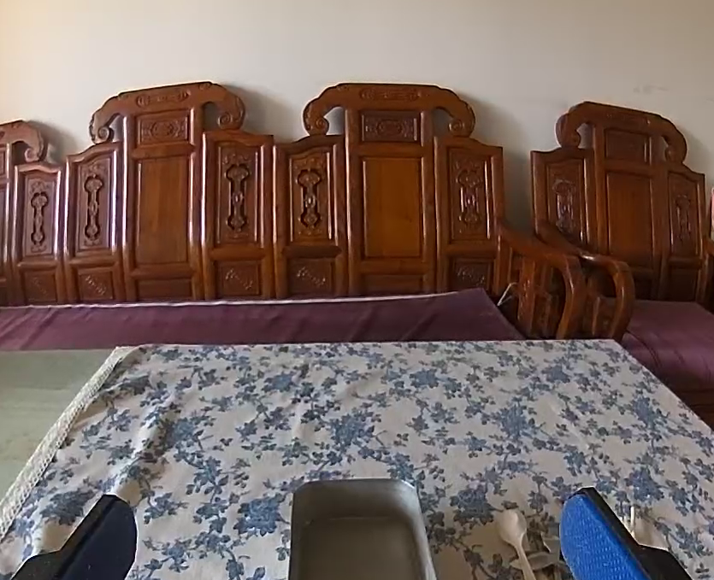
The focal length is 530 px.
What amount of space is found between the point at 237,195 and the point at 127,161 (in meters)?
0.388

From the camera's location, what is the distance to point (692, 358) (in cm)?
110.5

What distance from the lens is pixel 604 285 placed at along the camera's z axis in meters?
1.222

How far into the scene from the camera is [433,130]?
1.568 m

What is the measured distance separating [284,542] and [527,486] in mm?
290

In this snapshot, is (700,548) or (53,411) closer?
(700,548)

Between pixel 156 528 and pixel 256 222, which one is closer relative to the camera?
pixel 156 528

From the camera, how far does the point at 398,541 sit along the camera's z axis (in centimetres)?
48.4

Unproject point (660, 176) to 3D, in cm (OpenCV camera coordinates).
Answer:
(104.9, -42.1, 158.7)

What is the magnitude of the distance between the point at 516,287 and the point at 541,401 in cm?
70.0

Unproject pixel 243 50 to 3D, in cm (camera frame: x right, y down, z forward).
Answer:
(-35.3, -76.9, 152.7)

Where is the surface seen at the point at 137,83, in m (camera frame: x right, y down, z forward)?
(-0.710, -0.697, 1.532)

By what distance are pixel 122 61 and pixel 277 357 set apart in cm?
124.3

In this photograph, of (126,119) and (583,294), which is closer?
(583,294)

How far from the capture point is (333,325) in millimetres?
1338

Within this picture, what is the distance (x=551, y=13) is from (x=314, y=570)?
1.748m

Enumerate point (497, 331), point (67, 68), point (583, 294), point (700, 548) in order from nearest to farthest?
point (700, 548) < point (583, 294) < point (497, 331) < point (67, 68)

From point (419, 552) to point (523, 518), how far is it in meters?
0.120

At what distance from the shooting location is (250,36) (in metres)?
1.513

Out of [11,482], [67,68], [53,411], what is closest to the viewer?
[11,482]

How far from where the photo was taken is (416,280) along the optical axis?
1.600 meters

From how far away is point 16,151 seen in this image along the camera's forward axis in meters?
1.521

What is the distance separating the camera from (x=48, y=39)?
4.785 ft
